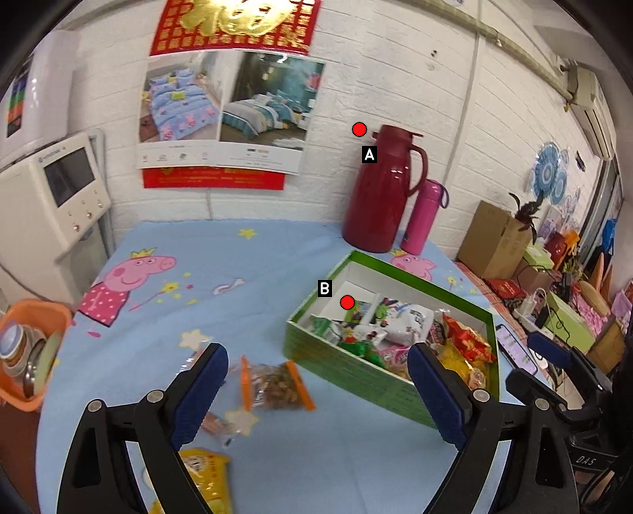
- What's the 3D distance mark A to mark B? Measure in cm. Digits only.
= 44.9
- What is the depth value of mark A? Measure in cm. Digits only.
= 54.9
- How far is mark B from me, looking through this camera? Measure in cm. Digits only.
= 44.0
